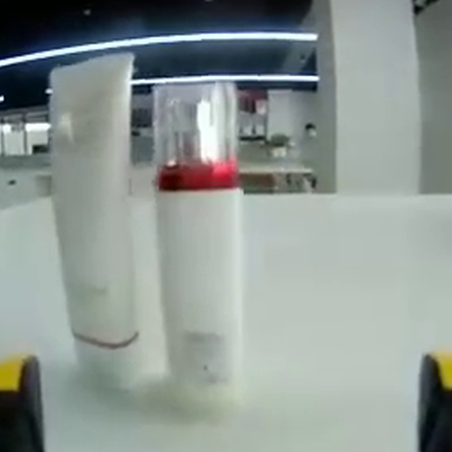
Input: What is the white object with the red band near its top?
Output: A cosmetic-style bottle
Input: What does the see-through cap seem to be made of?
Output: It seems to be made of clear plastic.
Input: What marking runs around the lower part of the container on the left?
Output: A thin reddish line
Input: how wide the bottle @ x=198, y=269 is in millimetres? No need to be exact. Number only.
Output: 38
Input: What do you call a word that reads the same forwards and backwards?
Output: A palindrome
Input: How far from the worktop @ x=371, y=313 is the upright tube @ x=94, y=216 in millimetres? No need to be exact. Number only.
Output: 236
